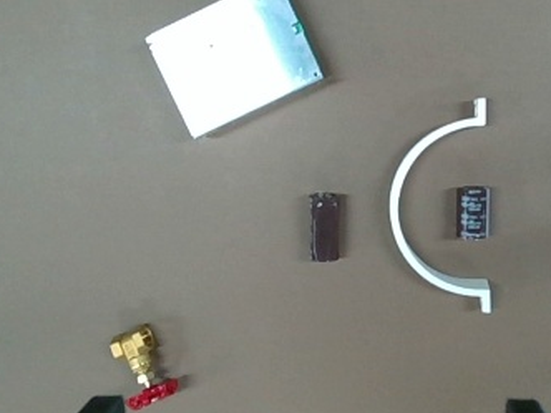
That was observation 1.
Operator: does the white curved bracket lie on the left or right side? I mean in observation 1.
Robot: right
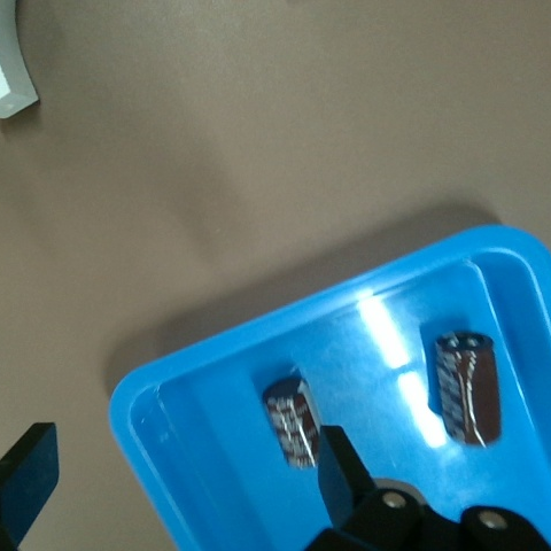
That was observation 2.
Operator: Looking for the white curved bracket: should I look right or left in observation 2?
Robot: left
